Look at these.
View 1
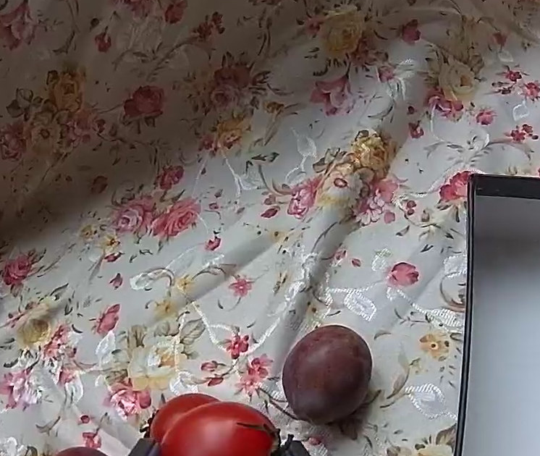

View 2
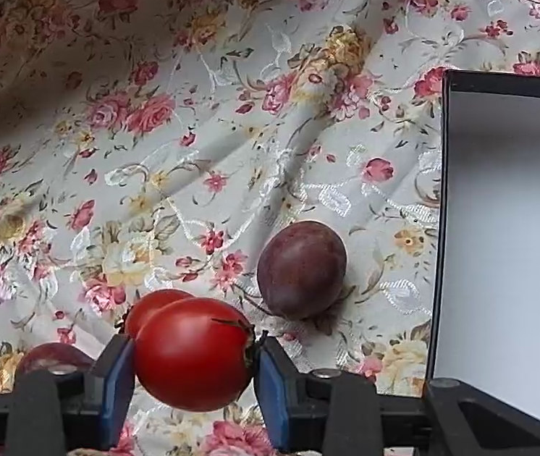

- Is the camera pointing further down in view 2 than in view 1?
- Yes
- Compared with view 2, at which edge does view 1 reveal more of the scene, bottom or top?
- Top
